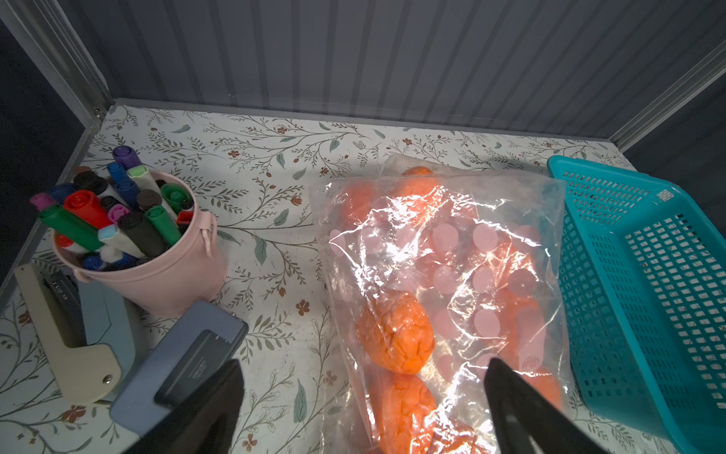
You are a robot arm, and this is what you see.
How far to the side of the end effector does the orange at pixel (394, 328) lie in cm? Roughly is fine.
right by 2 cm
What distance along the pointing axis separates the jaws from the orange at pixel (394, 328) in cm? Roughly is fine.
roughly 7 cm
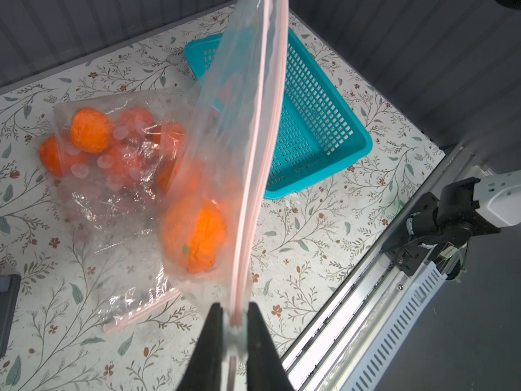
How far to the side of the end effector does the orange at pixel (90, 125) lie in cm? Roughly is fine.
left by 22 cm
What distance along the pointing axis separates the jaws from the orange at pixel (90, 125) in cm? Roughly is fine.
roughly 29 cm
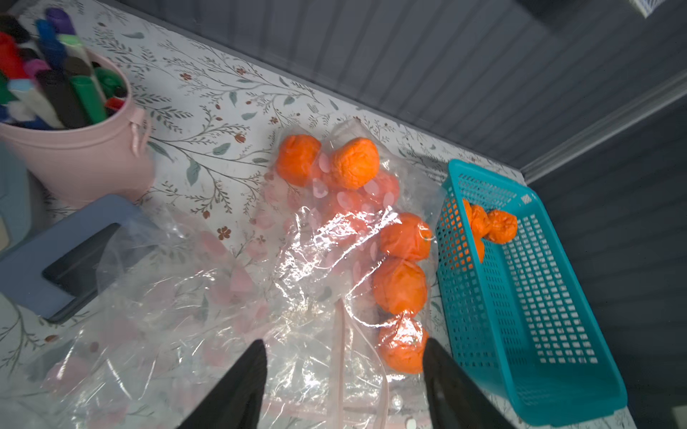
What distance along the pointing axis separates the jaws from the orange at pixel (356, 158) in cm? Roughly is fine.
roughly 23 cm
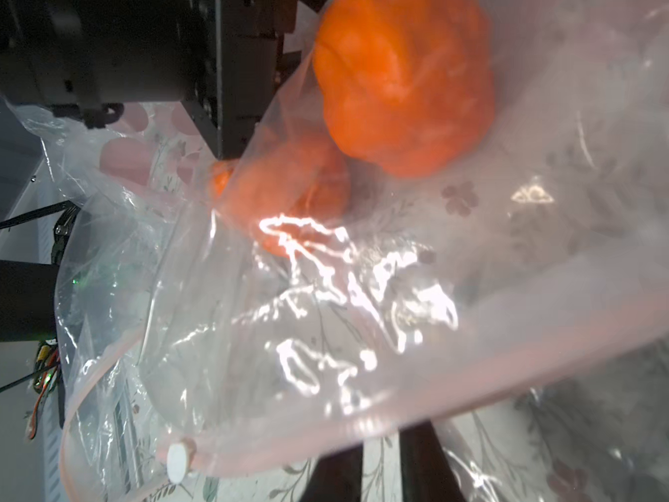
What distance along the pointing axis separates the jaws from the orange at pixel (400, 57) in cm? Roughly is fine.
roughly 5 cm
